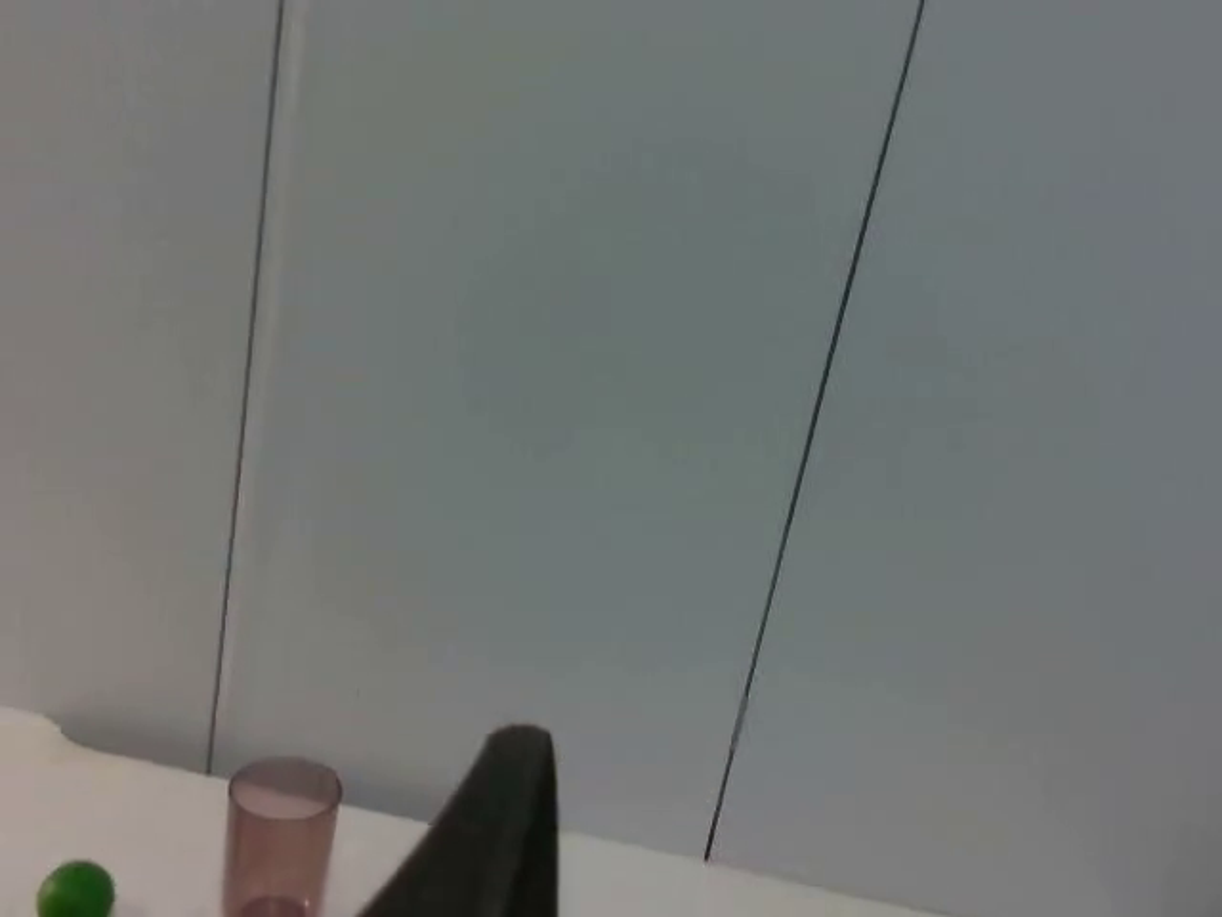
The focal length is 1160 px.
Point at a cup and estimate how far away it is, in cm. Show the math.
Position in the image: (281, 839)
Endpoints: (227, 835), (333, 841)
Apparent span = √((333 - 227)² + (841 - 835)²) = 106 px
Real span ≈ 6.5 cm
Distance = focal length · real span / apparent span = 1160 · 6.5 / 106 = 71.1 cm
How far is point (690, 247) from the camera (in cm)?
77.8
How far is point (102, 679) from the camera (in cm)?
93.1
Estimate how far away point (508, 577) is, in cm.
86.8
